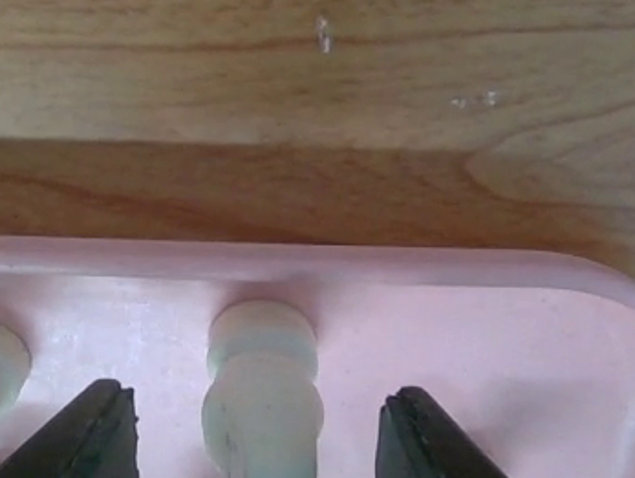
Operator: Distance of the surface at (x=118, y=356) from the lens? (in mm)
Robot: 116 millimeters
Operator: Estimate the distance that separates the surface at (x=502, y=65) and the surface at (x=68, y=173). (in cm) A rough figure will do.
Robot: 6 centimeters
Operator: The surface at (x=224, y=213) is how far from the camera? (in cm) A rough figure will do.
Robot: 11 centimeters
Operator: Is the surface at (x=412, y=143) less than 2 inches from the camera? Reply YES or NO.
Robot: NO
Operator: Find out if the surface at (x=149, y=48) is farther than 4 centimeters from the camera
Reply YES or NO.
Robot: YES
